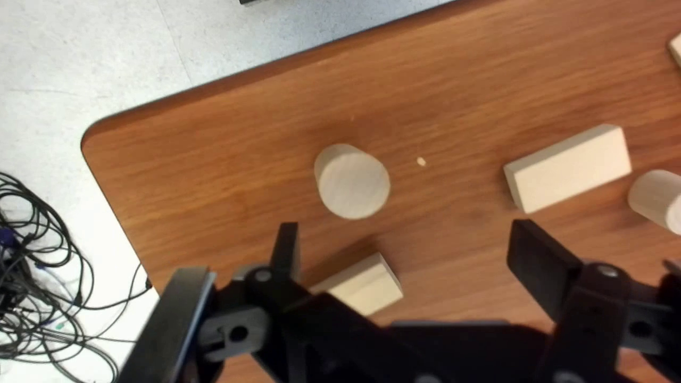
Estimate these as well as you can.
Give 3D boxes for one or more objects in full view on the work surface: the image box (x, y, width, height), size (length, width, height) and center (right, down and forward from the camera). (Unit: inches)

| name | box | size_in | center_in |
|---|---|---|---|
| wooden cylinder | [314, 144, 77, 76] | [1.4, 1.4, 1.4] | [0.3, -0.4, 8.6] |

